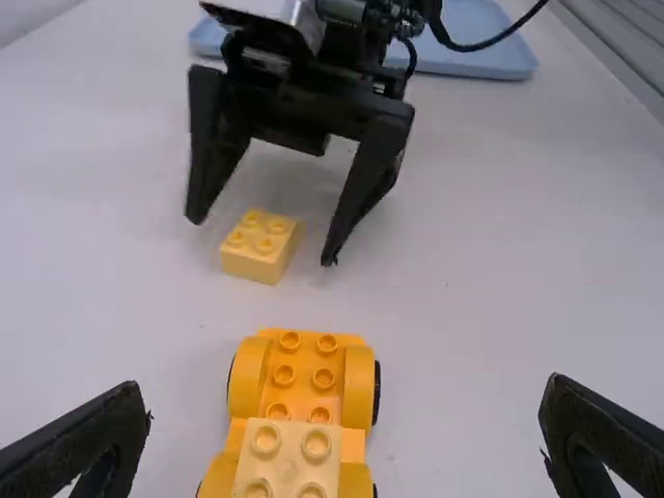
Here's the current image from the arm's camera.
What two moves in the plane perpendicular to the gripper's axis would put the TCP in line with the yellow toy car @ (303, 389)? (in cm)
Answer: left 1.5 cm, down 4.7 cm
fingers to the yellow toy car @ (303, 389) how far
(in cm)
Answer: about 7.1 cm
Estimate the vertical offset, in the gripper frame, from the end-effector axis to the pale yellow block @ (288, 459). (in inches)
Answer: down 1.6 in
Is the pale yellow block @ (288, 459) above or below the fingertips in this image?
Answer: below
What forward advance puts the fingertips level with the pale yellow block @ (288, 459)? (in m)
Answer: about 0.016 m
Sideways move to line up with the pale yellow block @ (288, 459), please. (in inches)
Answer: left 0.7 in
